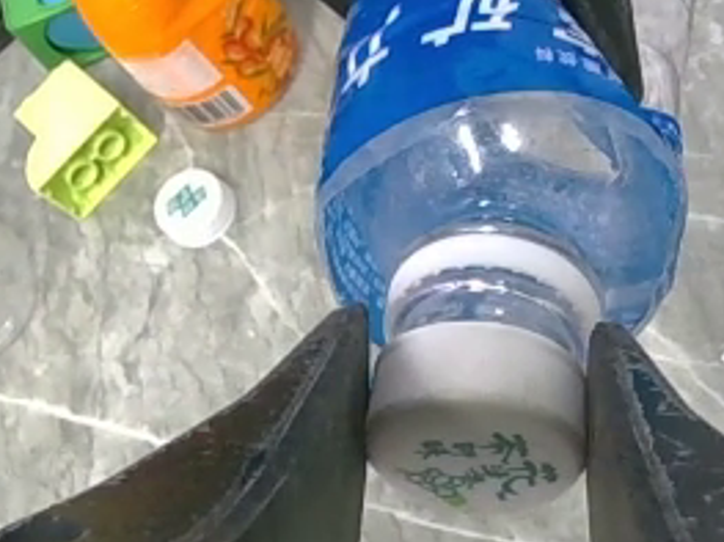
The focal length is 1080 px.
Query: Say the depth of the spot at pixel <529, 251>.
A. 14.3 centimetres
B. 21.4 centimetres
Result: A
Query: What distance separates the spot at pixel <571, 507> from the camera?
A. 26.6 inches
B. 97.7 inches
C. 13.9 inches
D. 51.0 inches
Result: C
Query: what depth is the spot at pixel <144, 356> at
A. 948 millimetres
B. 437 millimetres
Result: B
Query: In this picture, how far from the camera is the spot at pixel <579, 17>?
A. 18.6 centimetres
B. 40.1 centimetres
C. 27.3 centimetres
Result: A
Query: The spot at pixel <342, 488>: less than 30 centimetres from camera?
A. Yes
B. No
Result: A
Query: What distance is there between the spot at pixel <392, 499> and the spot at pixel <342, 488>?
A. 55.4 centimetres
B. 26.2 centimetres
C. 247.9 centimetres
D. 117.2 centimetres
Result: B
